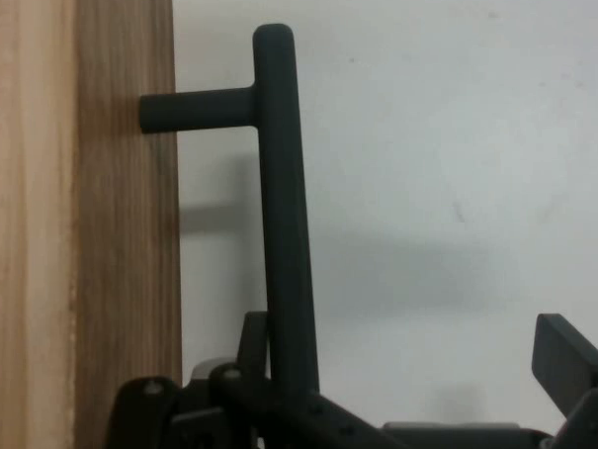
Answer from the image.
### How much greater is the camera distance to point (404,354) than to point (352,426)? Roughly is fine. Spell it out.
fifteen centimetres

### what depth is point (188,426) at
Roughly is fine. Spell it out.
twelve centimetres

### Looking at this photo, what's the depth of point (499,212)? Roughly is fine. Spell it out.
twenty-six centimetres

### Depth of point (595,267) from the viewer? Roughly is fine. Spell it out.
twenty-five centimetres

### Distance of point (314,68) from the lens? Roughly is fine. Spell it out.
twenty-eight centimetres

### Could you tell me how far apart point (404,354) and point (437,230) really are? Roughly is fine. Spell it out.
six centimetres

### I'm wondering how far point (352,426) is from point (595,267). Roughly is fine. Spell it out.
nineteen centimetres

